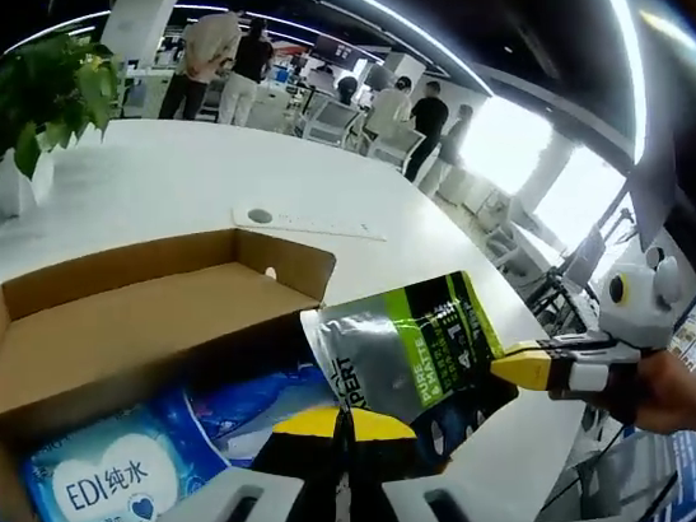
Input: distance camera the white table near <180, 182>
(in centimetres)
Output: 39.8 cm or so.
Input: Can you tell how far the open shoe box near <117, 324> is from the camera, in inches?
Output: About 5.4 in from the camera.
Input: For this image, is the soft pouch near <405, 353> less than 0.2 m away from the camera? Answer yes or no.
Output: yes
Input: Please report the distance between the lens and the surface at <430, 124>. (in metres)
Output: That's 2.653 m.
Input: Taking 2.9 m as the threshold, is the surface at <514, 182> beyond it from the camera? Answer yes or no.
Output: yes
